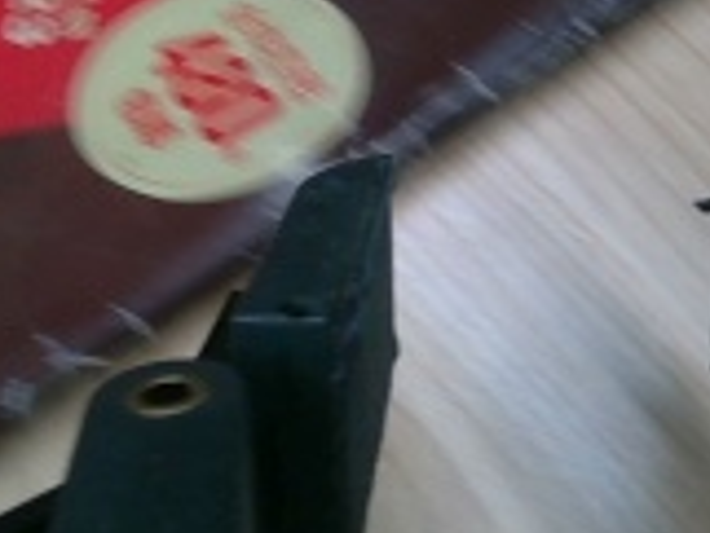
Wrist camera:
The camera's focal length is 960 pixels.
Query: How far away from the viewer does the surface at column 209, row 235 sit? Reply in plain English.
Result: I'd estimate 5.3 inches.
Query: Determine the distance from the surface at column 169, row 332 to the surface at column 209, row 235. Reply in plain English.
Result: roughly 0.5 inches
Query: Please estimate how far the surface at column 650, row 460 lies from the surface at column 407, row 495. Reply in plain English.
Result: About 1.2 inches apart.
